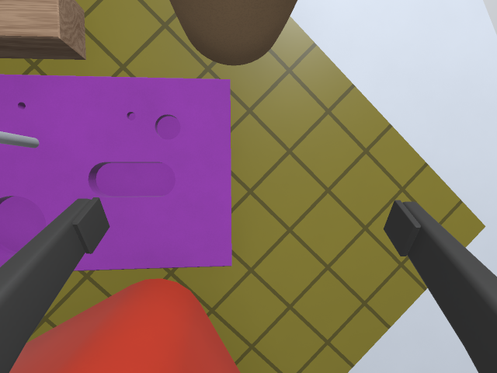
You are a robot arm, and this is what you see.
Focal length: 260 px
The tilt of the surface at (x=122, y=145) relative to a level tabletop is 0°.
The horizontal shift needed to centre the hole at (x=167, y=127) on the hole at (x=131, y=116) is 25 millimetres.
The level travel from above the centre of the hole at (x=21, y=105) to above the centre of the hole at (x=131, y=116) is 69 millimetres.
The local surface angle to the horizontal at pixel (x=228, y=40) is 87°.
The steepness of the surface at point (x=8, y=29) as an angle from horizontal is 0°.
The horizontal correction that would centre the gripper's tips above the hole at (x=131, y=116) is 89 millimetres.
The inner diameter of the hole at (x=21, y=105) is 5 millimetres.
